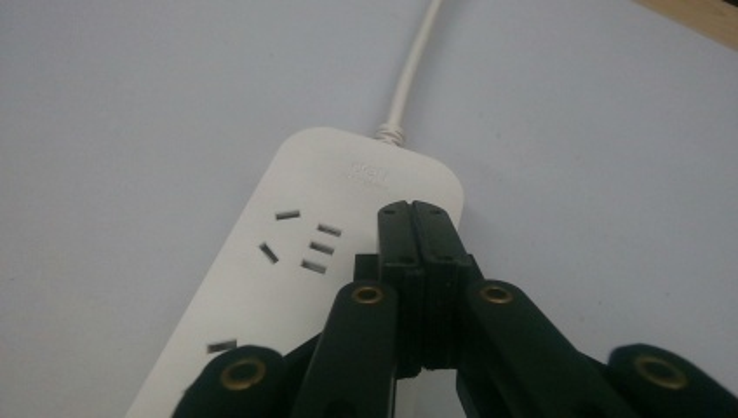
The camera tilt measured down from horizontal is 60 deg.
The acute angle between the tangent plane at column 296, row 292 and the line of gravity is 89 deg.
